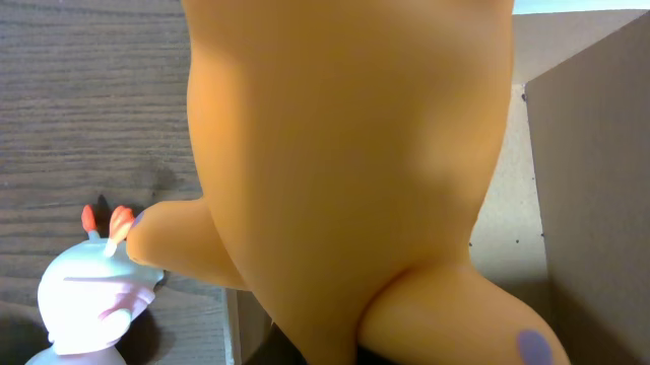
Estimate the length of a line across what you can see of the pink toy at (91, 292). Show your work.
True size ≈ 5.0 cm
Opposite edges: (45, 271), (139, 314)
Size in pixels = √((139 - 45)² + (314 - 271)²) = 103 px
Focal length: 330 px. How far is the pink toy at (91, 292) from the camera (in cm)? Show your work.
Distance = focal length × true size / size in pixels = 330 × 5.0 / 103 = 16.0 cm
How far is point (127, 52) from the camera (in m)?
0.219
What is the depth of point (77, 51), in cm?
21.8
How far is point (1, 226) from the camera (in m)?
0.208
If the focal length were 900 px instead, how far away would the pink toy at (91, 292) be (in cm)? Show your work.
Distance = focal length × true size / size in pixels = 900 × 5.0 / 103 = 43.7 cm
